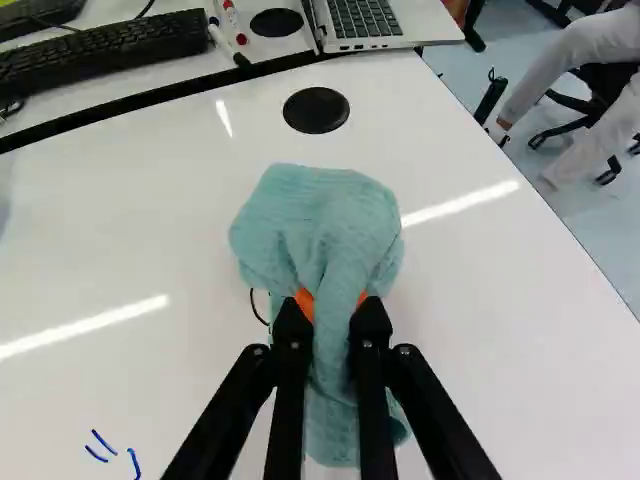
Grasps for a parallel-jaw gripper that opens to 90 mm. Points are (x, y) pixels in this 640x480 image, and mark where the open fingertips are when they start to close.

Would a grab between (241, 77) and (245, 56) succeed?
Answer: Yes

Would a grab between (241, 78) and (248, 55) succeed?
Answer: Yes

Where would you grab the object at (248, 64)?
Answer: [[232, 71], [255, 62]]

